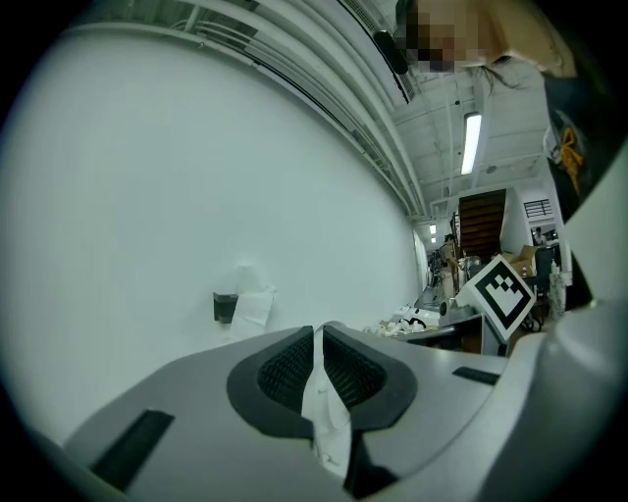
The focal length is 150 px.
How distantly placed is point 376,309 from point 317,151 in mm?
1522

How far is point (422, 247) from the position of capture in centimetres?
485.2

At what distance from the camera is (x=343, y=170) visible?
4.191ft

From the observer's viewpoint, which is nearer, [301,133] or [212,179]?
[212,179]

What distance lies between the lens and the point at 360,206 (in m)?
1.41

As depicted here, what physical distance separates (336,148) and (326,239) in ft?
3.23

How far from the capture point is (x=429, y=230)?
461.7cm

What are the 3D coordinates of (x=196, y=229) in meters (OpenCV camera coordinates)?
(-0.406, -0.075, 0.424)

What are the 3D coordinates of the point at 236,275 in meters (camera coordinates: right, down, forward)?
(-0.293, 0.087, 0.511)

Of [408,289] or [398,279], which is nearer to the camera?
[398,279]

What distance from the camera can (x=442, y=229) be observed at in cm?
438.6

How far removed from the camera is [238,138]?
0.56m

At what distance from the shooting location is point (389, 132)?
1333 millimetres

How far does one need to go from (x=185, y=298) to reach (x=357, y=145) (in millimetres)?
1878

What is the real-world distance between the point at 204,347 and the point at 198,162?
673mm

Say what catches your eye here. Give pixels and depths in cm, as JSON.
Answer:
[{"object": "roll", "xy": [252, 300], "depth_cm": 43.1}]

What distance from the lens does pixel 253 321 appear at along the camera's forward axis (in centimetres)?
41.9

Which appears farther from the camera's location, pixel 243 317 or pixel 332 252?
pixel 332 252
